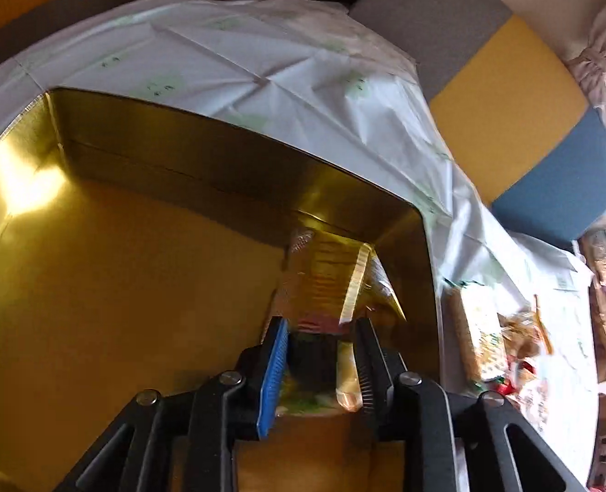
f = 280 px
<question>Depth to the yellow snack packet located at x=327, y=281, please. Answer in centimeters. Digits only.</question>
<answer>13.7</answer>
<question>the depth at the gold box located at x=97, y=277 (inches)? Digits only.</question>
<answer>4.9</answer>
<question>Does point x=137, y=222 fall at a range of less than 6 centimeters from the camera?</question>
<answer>no</answer>
